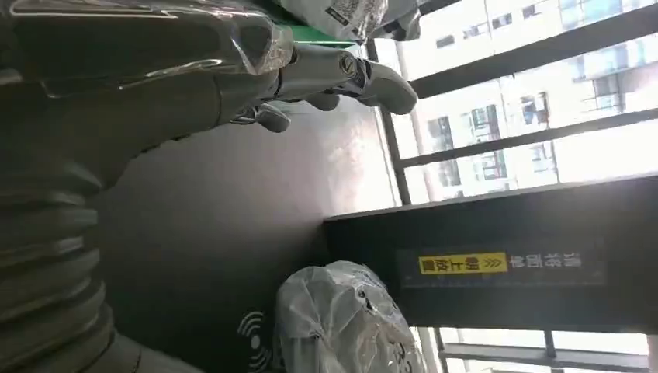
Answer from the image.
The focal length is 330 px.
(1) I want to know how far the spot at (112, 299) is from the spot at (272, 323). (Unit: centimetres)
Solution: 15.9
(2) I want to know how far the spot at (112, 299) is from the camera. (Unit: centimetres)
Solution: 21.4
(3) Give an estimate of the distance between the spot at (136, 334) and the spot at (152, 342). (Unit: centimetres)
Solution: 1.3
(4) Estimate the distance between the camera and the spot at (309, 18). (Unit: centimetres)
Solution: 34.0
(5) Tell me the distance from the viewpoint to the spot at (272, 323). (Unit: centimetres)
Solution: 33.4
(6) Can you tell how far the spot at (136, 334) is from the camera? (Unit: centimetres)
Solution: 22.3
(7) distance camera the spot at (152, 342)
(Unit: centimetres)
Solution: 23.1
